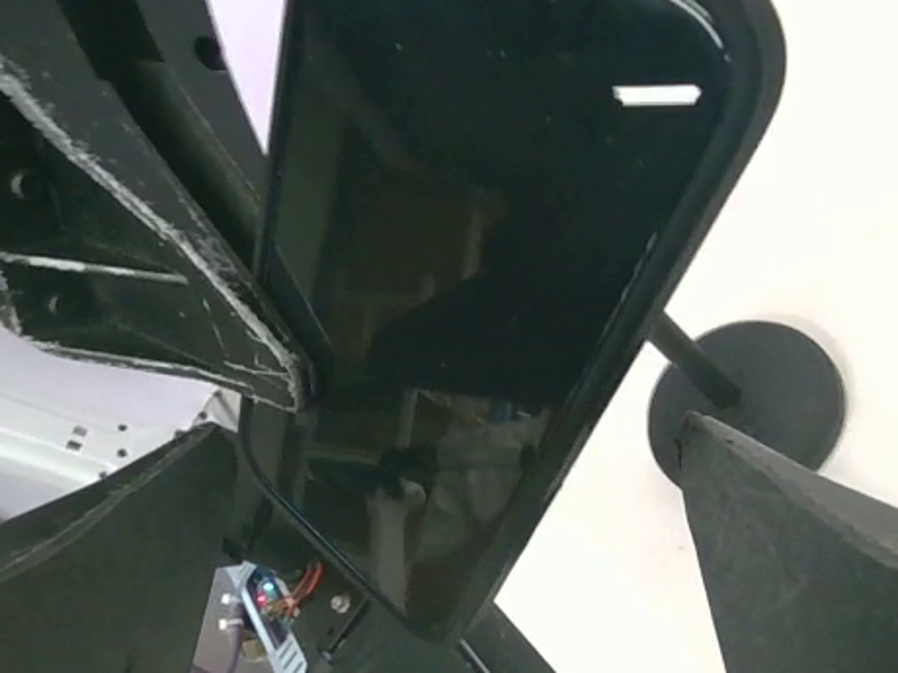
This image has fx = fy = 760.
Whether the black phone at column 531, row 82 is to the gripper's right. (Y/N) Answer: Y.
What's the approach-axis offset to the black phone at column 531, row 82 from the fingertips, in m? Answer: Around 0.01 m forward.
